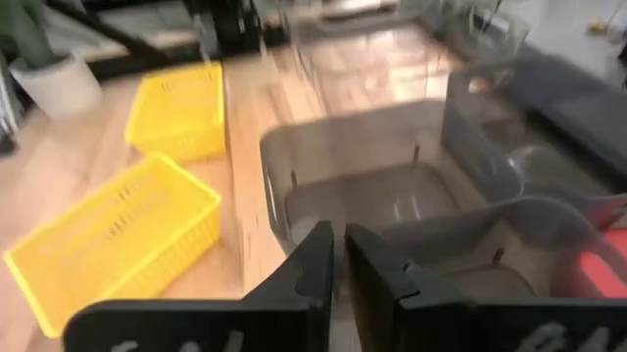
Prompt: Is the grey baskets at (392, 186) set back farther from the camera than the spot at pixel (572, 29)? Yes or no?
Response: no

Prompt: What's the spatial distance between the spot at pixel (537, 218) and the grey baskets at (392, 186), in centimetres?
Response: 13.5 centimetres

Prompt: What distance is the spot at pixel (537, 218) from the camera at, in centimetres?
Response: 29.1 centimetres

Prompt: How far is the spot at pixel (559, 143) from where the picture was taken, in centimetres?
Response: 37.8 centimetres

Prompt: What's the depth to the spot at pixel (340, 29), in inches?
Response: 24.7 inches

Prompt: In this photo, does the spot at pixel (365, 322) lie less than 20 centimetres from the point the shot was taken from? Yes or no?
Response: yes

